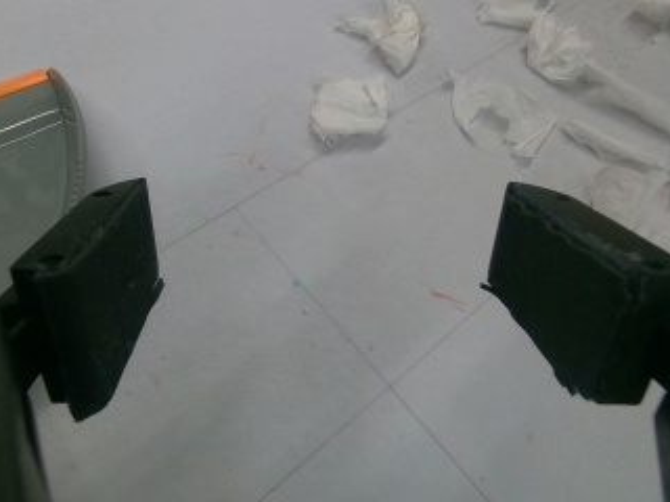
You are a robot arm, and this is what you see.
> Can you tell me which is farther away, the spot at <369, 185> or the spot at <388, 42>?
(A) the spot at <388, 42>
(B) the spot at <369, 185>
(A) the spot at <388, 42>
> which is deeper the spot at <302, 461> or the spot at <139, 44>
(A) the spot at <139, 44>
(B) the spot at <302, 461>
(A) the spot at <139, 44>
> Is the separation between the spot at <620, 101> and the camera under 10 cm?
(A) Yes
(B) No
(B) No
